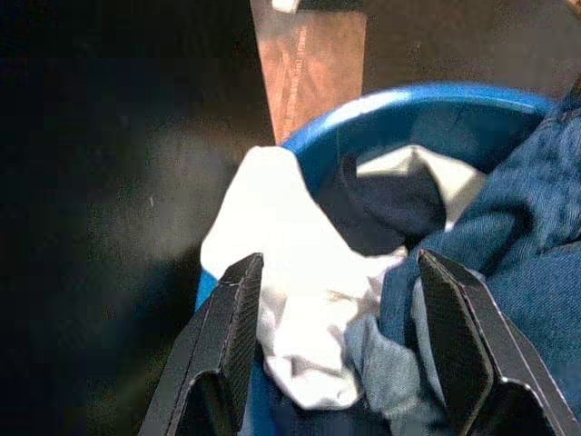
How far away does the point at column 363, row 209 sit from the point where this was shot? 28.0 centimetres
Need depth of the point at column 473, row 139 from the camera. 28.0 centimetres
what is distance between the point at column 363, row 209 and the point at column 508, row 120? 11.8 centimetres
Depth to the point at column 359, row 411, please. 20.9 centimetres
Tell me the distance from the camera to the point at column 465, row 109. 26.3 centimetres
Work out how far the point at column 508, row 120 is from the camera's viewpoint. 25.8 centimetres
